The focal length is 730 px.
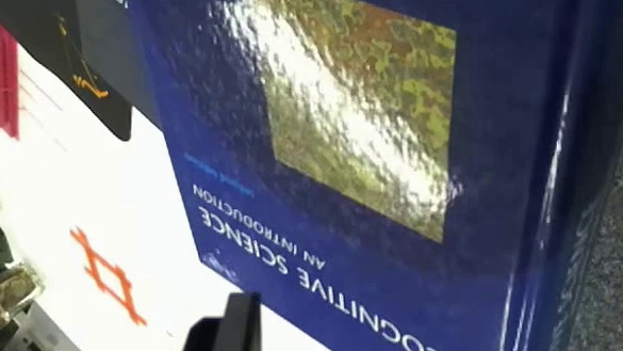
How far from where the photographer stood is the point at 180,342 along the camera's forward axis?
0.778 meters

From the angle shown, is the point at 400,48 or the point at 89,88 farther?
the point at 89,88

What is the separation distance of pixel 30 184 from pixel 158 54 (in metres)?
0.623

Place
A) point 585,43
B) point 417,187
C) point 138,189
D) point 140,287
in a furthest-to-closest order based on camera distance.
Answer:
point 140,287
point 138,189
point 417,187
point 585,43

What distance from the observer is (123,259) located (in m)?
0.753

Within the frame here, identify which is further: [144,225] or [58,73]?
[144,225]

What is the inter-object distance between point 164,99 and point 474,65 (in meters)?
0.158

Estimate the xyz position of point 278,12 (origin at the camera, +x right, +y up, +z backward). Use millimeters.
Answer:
(-10, 49, -223)

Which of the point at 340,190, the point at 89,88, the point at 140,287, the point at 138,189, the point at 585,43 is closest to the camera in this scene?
the point at 585,43

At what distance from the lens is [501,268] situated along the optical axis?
0.706ft

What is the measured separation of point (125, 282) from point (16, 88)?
0.763 feet

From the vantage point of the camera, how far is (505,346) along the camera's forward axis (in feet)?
0.765

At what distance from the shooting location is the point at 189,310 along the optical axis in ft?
2.292

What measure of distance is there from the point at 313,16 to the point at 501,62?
0.200ft

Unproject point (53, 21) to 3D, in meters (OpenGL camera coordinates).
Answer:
(-0.189, 0.112, -0.545)

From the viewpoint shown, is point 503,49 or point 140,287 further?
point 140,287

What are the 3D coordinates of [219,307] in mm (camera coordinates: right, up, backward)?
(-81, -118, -639)

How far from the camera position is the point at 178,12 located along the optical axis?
262 millimetres

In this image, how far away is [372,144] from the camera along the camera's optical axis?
0.226m

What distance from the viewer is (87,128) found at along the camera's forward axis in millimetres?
622

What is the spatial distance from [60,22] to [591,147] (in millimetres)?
448

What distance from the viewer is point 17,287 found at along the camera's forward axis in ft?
3.621

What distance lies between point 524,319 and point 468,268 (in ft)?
0.076
